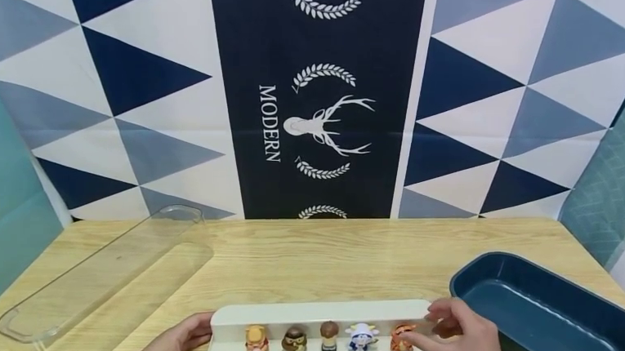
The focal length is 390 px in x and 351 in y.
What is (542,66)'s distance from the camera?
596 mm

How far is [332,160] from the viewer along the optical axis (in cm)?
72.4

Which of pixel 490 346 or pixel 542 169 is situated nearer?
pixel 490 346

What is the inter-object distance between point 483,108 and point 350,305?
1.380ft

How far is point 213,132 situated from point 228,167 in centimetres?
7.9

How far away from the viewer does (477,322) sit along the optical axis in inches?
16.24

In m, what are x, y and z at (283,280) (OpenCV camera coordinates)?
(-0.048, 0.196, 0.643)

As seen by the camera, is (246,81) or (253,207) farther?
(253,207)

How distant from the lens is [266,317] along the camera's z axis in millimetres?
505

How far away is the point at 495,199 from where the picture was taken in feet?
2.47

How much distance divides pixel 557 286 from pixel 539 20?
439 millimetres

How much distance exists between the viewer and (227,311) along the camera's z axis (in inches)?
20.21

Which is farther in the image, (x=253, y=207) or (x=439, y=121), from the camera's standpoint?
(x=253, y=207)

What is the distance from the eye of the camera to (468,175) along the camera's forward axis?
0.72 meters

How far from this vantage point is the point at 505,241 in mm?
714

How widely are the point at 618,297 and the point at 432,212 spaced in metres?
0.35

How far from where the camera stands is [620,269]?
0.64 metres

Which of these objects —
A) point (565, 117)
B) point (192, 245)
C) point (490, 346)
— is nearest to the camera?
point (490, 346)

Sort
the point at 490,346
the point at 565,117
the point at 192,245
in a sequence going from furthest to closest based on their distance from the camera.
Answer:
the point at 192,245 > the point at 565,117 > the point at 490,346

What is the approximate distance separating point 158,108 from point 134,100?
3.8 centimetres

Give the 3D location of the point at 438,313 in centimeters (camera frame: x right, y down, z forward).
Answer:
(15.7, 19.1, 46.1)

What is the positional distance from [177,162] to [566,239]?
76.1 cm

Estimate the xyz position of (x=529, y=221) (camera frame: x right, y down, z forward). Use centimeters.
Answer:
(45.4, 10.6, 76.9)
